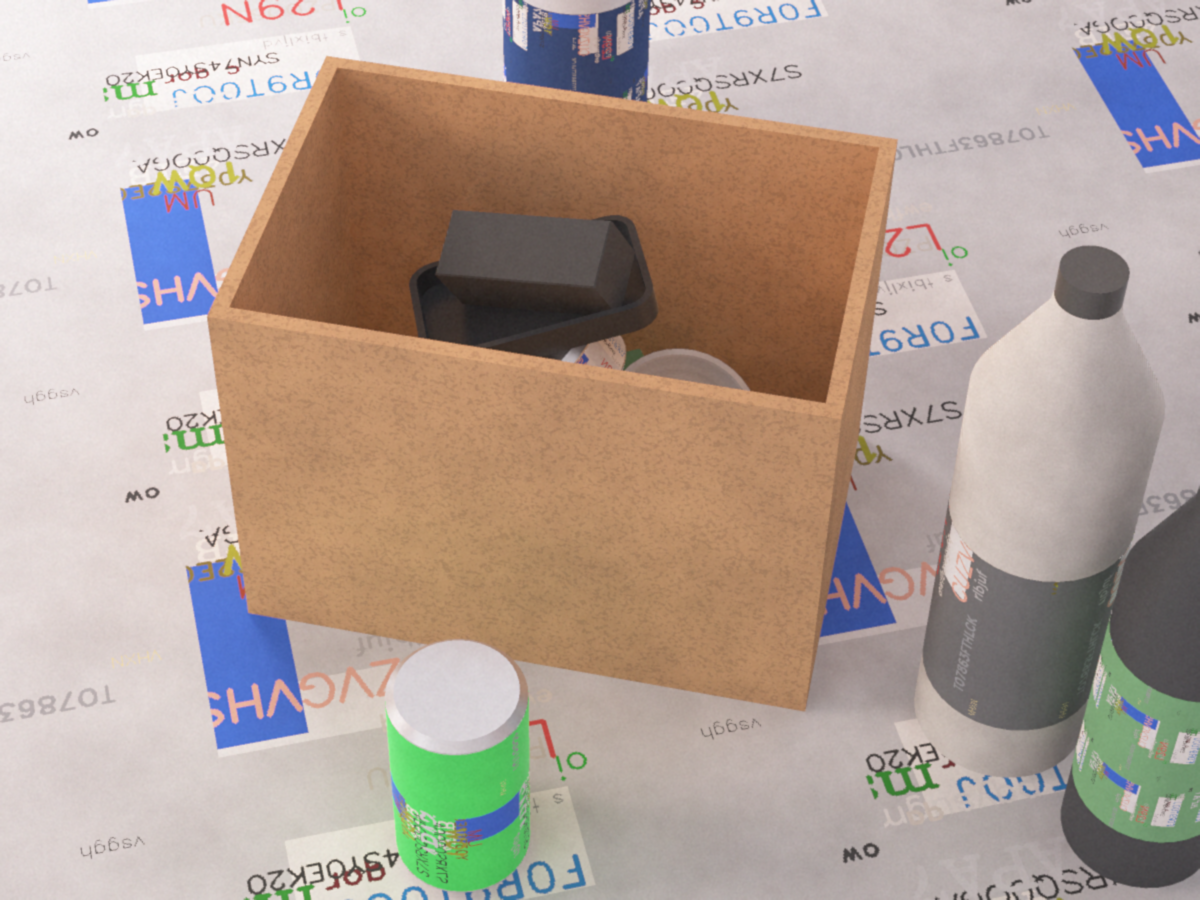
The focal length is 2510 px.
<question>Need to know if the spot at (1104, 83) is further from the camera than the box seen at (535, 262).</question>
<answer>Yes.</answer>
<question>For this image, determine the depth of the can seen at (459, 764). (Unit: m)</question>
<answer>Around 1.14 m.</answer>
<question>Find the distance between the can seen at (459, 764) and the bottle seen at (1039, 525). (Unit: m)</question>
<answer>Around 0.28 m.</answer>
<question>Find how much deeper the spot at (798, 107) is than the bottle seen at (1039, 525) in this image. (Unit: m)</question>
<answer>Around 0.50 m.</answer>
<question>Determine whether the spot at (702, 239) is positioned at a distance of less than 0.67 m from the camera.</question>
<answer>No.</answer>
